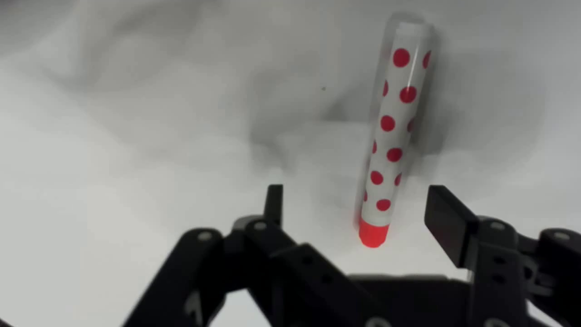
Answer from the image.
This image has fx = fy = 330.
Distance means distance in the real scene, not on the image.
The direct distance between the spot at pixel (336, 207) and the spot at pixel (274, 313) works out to 0.109 m.
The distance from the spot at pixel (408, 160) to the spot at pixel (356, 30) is 0.077 m.
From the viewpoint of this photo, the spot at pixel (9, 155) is 0.208 m away.
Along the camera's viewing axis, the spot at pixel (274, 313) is 0.104 m out.
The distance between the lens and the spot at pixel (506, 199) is 0.194 m.
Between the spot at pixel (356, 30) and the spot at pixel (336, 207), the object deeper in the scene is the spot at pixel (336, 207).
